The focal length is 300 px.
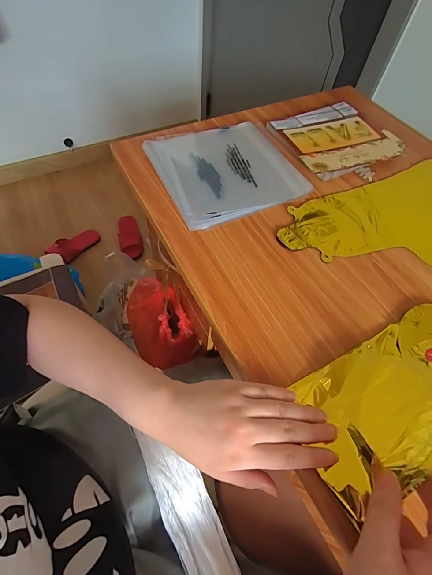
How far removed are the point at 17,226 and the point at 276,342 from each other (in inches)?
63.45

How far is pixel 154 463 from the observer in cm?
42.7

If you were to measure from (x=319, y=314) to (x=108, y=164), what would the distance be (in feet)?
4.801

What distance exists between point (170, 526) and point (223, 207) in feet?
1.508

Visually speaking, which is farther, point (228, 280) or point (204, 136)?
point (204, 136)

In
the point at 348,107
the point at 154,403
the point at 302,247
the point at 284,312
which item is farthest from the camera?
the point at 348,107

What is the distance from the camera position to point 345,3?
768mm

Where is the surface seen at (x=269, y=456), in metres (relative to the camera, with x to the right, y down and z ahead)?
(0.047, 0.149, 0.260)

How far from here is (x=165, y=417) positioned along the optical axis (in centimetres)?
28.5

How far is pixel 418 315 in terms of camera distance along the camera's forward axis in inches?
13.95

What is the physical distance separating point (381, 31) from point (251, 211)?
26.25 inches

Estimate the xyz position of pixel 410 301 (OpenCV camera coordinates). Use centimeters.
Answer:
(24.1, 1.7, 36.8)

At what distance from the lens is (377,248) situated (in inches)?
16.34

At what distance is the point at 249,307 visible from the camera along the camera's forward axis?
357mm

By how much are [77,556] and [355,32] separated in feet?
3.841

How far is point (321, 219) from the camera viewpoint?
43.4 centimetres

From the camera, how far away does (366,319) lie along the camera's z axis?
35.4 centimetres

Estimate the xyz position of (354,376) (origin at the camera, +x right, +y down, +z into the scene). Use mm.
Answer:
(141, 90, 302)

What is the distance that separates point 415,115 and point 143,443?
3.014ft

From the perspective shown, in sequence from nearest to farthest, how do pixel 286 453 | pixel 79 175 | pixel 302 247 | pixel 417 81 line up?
pixel 286 453
pixel 302 247
pixel 417 81
pixel 79 175

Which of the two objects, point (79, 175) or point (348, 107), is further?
point (79, 175)

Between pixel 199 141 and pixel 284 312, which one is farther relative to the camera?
pixel 199 141

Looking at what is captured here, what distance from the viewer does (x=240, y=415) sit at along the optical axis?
269 mm
